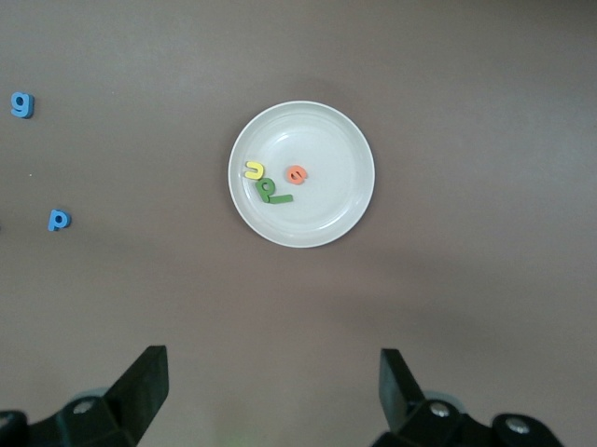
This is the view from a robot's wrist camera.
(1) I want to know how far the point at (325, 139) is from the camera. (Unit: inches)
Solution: 19.5 inches
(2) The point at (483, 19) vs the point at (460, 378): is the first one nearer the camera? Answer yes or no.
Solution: Yes
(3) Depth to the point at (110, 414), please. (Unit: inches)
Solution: 4.2 inches
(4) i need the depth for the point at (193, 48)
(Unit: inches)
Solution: 18.9 inches
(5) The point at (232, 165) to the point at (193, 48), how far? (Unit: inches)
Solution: 6.5 inches
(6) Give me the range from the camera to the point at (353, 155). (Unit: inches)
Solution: 19.5 inches
